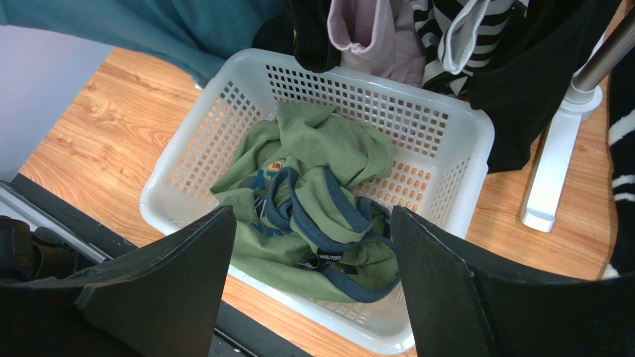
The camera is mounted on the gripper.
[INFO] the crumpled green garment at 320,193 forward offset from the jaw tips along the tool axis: 13.1 centimetres
